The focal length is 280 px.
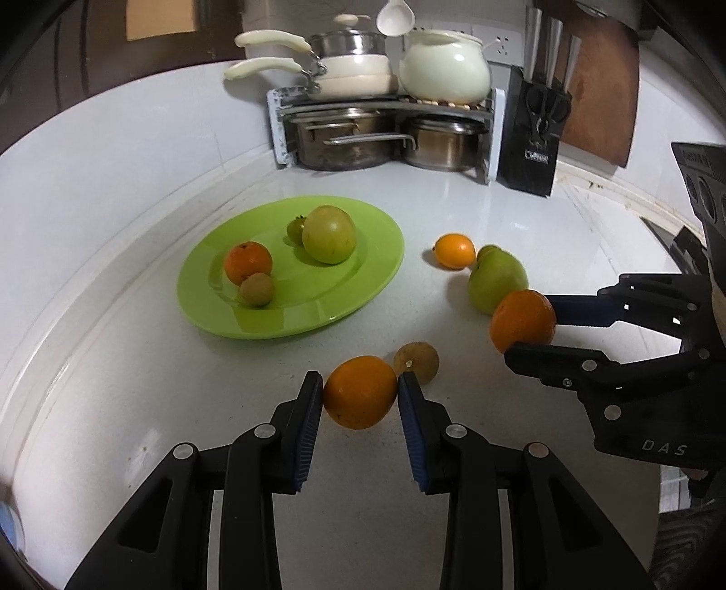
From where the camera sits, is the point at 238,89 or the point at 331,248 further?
the point at 238,89

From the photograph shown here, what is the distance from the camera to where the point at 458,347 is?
0.186 meters

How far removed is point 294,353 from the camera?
0.190 metres

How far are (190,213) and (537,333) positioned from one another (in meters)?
0.429

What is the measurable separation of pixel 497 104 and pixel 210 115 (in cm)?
43.6

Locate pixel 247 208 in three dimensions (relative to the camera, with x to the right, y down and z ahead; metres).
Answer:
(-0.168, -0.149, 0.374)

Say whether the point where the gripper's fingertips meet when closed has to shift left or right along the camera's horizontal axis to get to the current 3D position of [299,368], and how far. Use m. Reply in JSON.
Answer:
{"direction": "left", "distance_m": 0.041}

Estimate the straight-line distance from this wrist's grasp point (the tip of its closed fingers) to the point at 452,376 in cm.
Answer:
7.3

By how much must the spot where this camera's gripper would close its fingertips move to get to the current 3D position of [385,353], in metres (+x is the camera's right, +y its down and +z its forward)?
(0.018, -0.004, 0.056)

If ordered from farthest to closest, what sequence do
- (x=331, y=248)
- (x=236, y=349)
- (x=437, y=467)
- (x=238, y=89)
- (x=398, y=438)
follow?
1. (x=238, y=89)
2. (x=331, y=248)
3. (x=236, y=349)
4. (x=398, y=438)
5. (x=437, y=467)

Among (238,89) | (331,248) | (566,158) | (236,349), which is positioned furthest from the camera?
(566,158)

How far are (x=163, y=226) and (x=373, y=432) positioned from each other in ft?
1.183

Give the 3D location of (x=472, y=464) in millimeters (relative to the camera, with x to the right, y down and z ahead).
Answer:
(30, 42, 62)

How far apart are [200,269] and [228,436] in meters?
0.171

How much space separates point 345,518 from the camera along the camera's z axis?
0.113 metres

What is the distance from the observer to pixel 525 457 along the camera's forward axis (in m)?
0.062

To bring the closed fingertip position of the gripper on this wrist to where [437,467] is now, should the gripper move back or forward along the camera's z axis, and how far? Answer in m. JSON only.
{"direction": "back", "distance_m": 0.062}

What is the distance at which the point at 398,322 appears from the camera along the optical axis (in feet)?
0.674

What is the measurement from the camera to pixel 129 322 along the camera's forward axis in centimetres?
21.9

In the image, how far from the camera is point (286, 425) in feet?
0.274

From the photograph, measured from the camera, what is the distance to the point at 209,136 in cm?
33.3

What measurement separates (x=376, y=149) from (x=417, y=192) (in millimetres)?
139

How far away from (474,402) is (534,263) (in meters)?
0.182

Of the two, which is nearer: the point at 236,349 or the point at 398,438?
the point at 398,438

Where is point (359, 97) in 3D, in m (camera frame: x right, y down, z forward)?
(-0.001, -0.351, 0.369)

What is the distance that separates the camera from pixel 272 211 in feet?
1.038

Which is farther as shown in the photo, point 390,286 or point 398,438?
point 390,286
